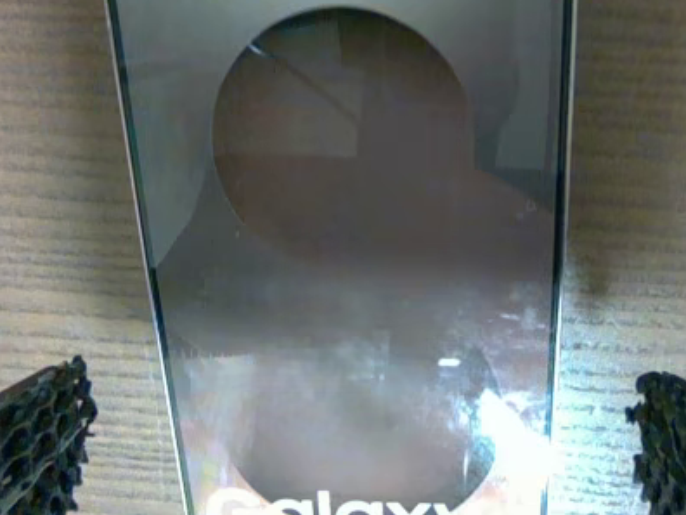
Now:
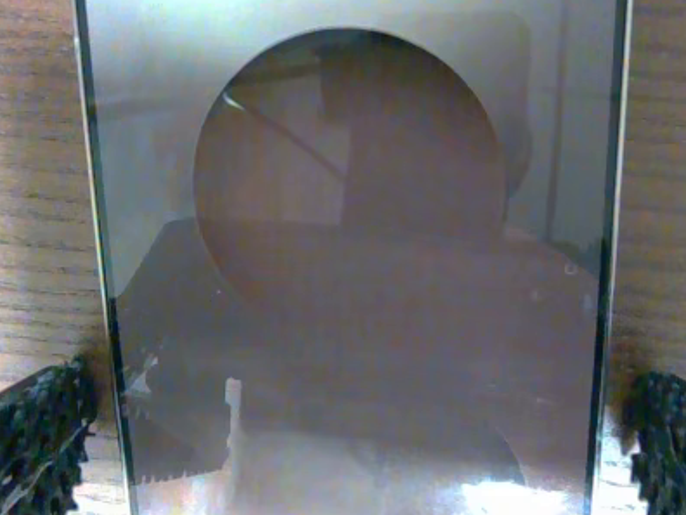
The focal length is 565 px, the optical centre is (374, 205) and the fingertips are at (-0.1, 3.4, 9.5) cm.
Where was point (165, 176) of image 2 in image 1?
[186, 137]
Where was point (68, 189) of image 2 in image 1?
[106, 151]
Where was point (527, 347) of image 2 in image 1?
[499, 273]
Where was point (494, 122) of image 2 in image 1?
[463, 82]
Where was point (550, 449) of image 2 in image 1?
[518, 356]
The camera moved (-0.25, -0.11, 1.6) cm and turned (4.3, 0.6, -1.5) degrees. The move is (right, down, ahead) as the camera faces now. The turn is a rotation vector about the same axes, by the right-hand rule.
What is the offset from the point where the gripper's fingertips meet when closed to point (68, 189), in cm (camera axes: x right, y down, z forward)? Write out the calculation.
Same point in image 1: (106, 151)
Lens distortion: small
With the camera's turn undone = (106, 151) rotated by (-4.3, -0.6, 1.5) degrees = (101, 186)
Disparity in x = 101 - 68 = 33 px
Pixels from centre = 101 - 374 = -273 px
Depth = (focal length * move right - pixels from centre * move ahead) / disparity = (565 * (-0.25) - (-273) * 1.6) / 33 = (-141.25 - (-436.8)) / 33 = 295.55 / 33 = 9.0 cm
Right of the camera = (x - centre x) * depth / focal length = (68 - 374) * 9.0 / 565 = -4.9 cm
Down from the camera = (y - centre y) * depth / focal length = (189 - 205) * 9.0 / 565 = -0.3 cm
Offset = (right, down, depth) - fingertips = (-4.9, -0.3, 9.0) - (-0.1, 3.4, 9.5) = (-4.8, -3.7, -0.5) cm
Between the fingers? no
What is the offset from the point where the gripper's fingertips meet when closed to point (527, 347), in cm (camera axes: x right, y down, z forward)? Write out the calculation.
Same point in image 1: (499, 273)
Lens distortion: small
With the camera's turn undone = (499, 273) rotated by (-4.3, -0.6, 1.5) degrees = (492, 320)
Disparity in x = 492 - 527 = -35 px
Pixels from centre = 492 - 374 = 118 px
Depth = (focal length * move right - pixels from centre * move ahead) / disparity = (565 * (-0.25) - 118 * 1.6) / (-35) = (-141.25 - 188.8) / (-35) = -330.05 / (-35) = 9.4 cm
Right of the camera = (x - centre x) * depth / focal length = (527 - 374) * 9.4 / 565 = 2.5 cm
Down from the camera = (y - centre y) * depth / focal length = (347 - 205) * 9.4 / 565 = 2.4 cm
Offset = (right, down, depth) - fingertips = (2.5, 2.4, 9.4) - (-0.1, 3.4, 9.5) = (2.6, -1.0, -0.1) cm
Between the fingers? maybe
